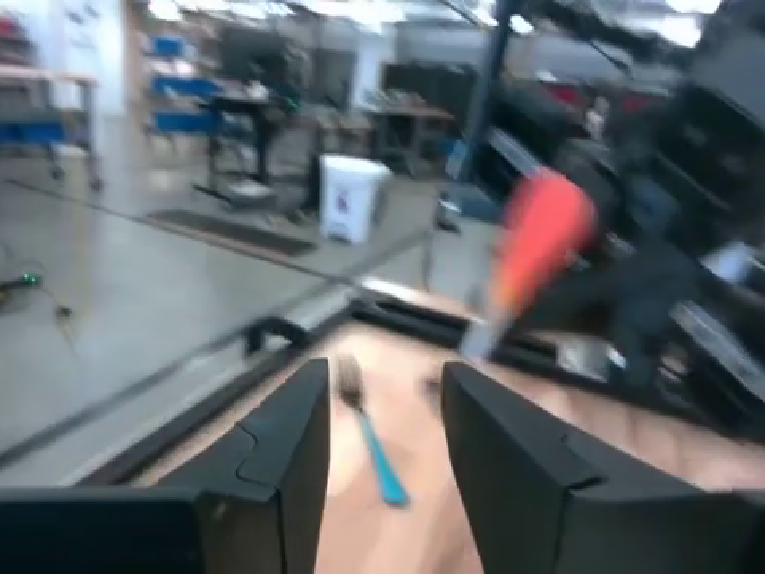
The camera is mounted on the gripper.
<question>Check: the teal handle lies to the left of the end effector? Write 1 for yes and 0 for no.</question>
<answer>0</answer>
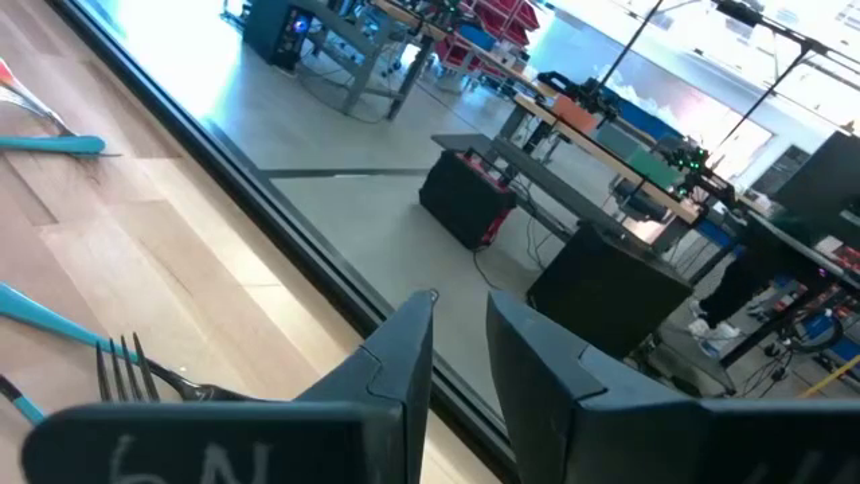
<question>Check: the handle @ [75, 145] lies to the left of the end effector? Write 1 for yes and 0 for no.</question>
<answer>1</answer>
